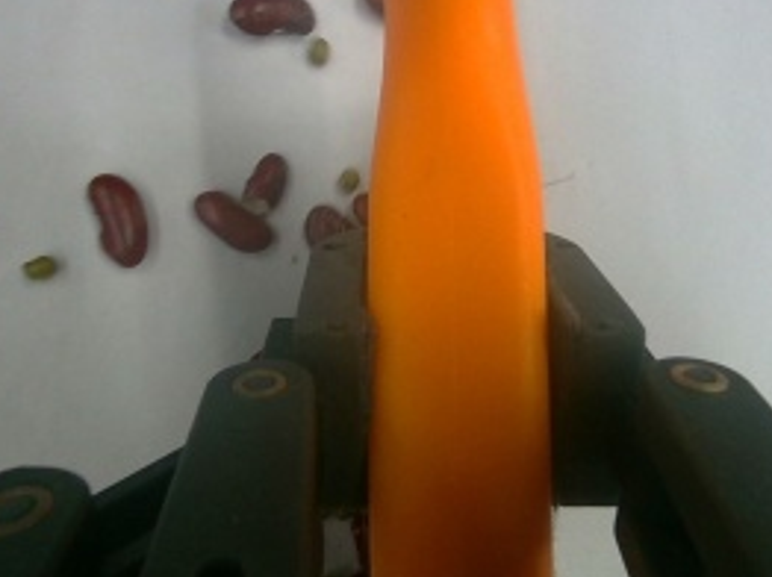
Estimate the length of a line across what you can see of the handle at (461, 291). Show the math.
Physical span: about 2.1 cm
Edge pixels: (365, 293), (545, 290)
Apparent span = sqrt((545 - 365)^2 + (293 - 290)^2) = 180 px
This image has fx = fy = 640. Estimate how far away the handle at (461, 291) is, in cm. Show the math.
Depth = focal length * physical span / apparent span = 640 * 2.1 / 180 = 7.5 cm
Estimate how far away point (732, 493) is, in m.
0.053
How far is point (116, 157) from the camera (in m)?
0.113
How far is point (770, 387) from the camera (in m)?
0.178
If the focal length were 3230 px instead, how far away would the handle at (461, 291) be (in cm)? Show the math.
Depth = focal length * physical span / apparent span = 3230 * 2.1 / 180 = 37.7 cm
